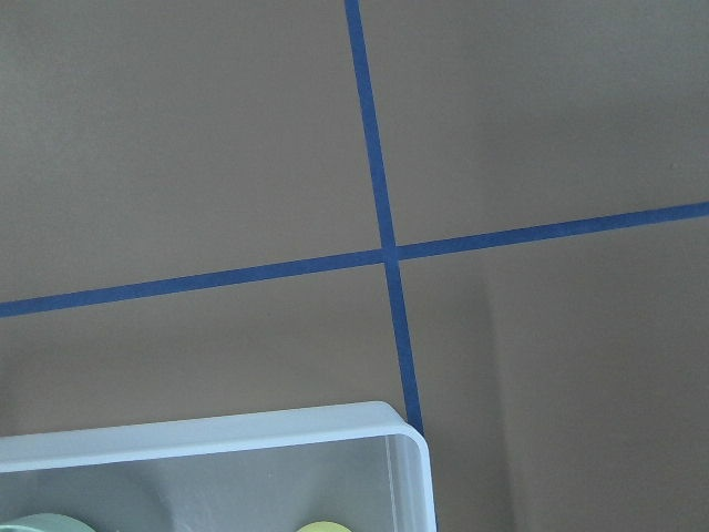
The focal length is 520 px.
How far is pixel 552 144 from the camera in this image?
1.183ft

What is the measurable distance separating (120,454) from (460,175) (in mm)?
268

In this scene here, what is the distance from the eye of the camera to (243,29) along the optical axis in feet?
1.195

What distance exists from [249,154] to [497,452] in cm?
26.8

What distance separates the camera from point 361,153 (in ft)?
1.184

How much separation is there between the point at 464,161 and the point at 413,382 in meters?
0.158

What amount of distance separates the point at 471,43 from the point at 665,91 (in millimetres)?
141

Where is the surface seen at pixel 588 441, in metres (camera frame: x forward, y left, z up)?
(0.353, -0.160, -0.119)

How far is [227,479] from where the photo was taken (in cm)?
35.1

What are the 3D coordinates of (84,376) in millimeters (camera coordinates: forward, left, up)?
(356, 187, -74)

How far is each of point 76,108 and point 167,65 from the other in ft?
0.231

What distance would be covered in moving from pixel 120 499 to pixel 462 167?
328 millimetres

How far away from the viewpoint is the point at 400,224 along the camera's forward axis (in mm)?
359

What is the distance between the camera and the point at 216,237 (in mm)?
359

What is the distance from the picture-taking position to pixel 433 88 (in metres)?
0.362

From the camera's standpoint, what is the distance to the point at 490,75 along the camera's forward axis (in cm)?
36.2

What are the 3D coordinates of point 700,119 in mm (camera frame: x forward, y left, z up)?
(361, -243, 106)

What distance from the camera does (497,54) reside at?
363 mm
